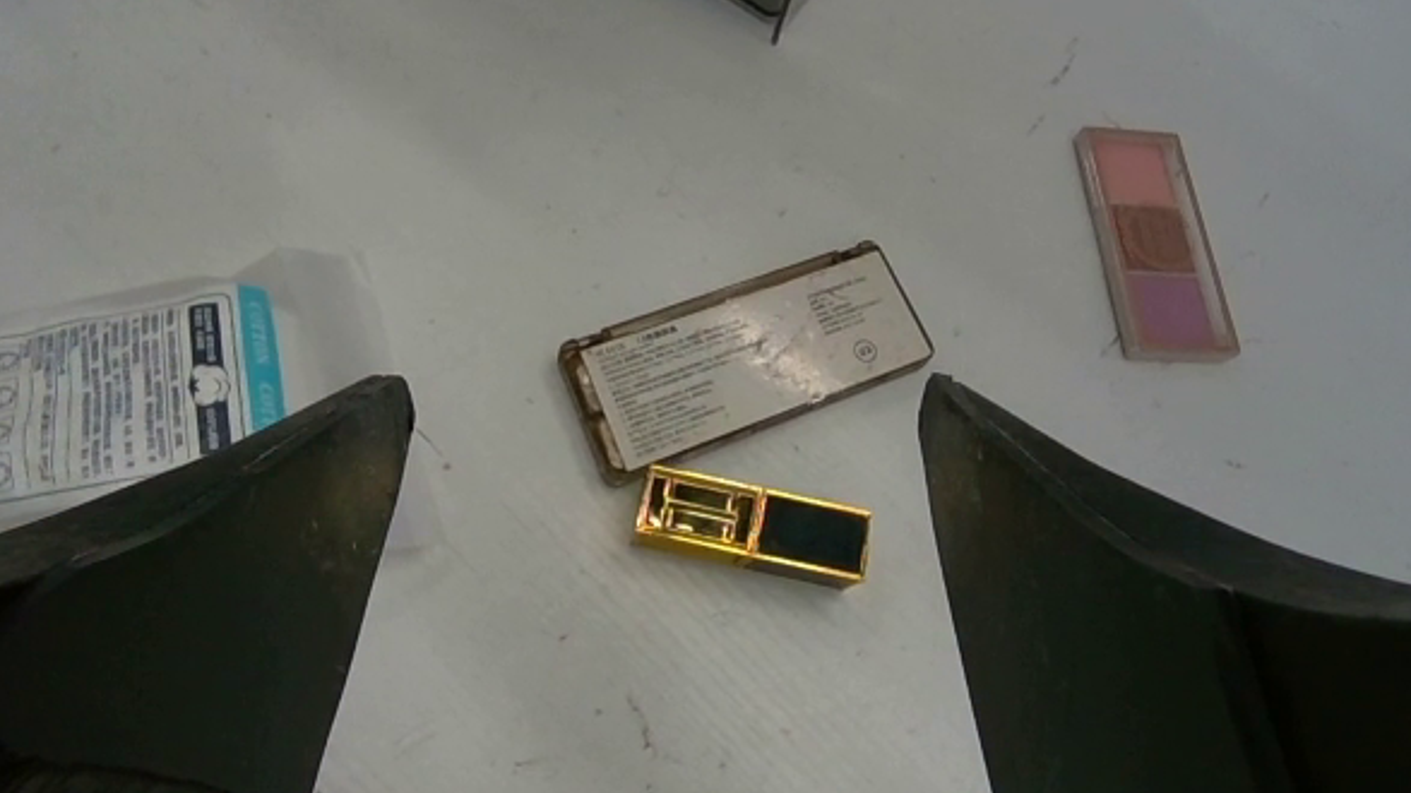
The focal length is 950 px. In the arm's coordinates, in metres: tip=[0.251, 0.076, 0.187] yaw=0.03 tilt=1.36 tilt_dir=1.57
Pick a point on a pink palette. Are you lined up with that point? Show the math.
Pink palette: pixel (1164, 279)
Spot straight below the gripper: (585, 592)
Gap right in the picture ≈ 0.224 m
Gap up in the picture ≈ 0.129 m
Picture right, in the arm's axes = (cos(yaw), sin(yaw)) = (cos(0.03), sin(0.03)) = (1.000, 0.030)
Picture up, in the arm's axes = (-sin(yaw), cos(yaw)) = (-0.030, 1.000)
Move = gap right × picture right + gap up × picture up = 0.224 × (1.000, 0.030) + 0.129 × (-0.030, 1.000) = (0.220, 0.136) m
Goal = tip + move = (0.251, 0.076) + (0.220, 0.136) = (0.471, 0.212) m
Length of the move = √(0.220² + 0.136²) = 0.259 m
Lined up (within 0.02 m)? 0.259 ≥ 0.02, so no
